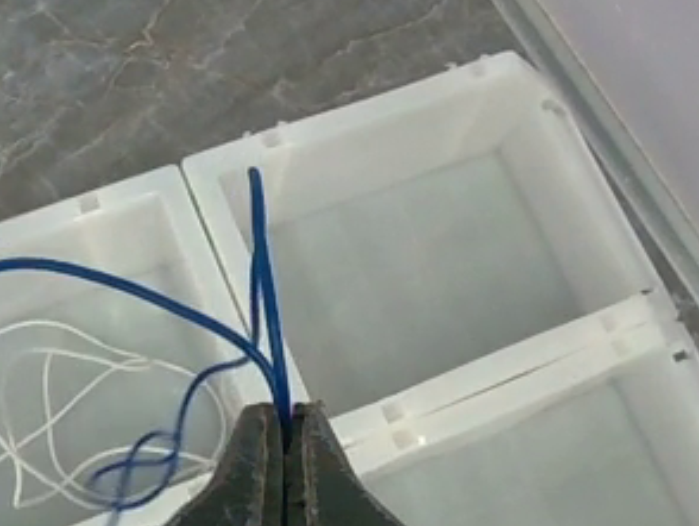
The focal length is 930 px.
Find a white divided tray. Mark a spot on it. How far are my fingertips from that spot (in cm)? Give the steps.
Where the fingertips would meet: pixel (283, 434), depth ≈ 14.9 cm
White divided tray: pixel (448, 217), depth ≈ 42.8 cm
Ahead = object depth - fingertip depth = 42.8 - 14.9 = 27.9 cm
Right of the fingertips ≈ 7.1 cm
Down from the fingertips ≈ -6.5 cm
Total distance = √(ahead² + right² + down²) = √(27.9² + 7.1² + (-6.5)²) = 29.5 cm
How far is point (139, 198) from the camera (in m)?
0.336
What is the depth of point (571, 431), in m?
0.406
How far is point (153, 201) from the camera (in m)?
0.339
